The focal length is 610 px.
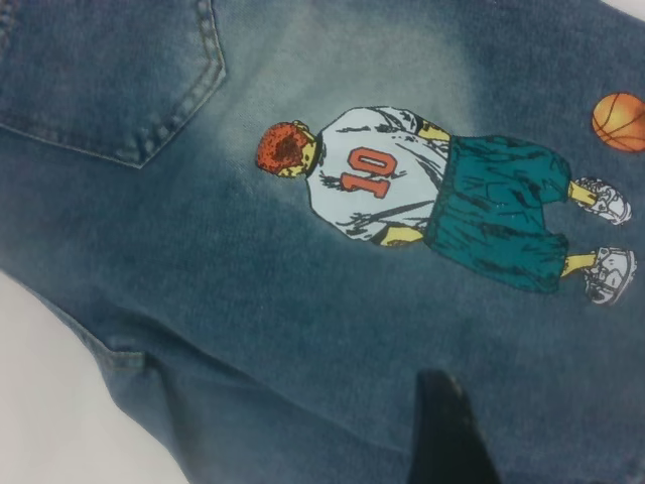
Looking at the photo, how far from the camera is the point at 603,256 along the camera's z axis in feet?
0.819

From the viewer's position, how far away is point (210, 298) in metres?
0.264

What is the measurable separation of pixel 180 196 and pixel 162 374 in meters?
0.080

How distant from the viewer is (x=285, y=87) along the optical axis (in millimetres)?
276

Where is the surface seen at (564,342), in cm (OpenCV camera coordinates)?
(9.9, 3.8, 24.6)

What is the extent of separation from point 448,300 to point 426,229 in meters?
0.031

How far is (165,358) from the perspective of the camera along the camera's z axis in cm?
27.0

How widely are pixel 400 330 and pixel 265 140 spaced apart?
10.2 cm

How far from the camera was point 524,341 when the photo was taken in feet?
0.812

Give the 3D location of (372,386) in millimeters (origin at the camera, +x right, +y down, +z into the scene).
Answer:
(23, 57, 252)

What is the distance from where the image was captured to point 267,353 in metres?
0.258

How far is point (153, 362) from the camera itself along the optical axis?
0.891 feet

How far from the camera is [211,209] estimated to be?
273 mm

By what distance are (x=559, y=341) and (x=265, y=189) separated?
0.138 meters

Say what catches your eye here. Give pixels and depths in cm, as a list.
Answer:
- pants [253, 263]: 26.6 cm
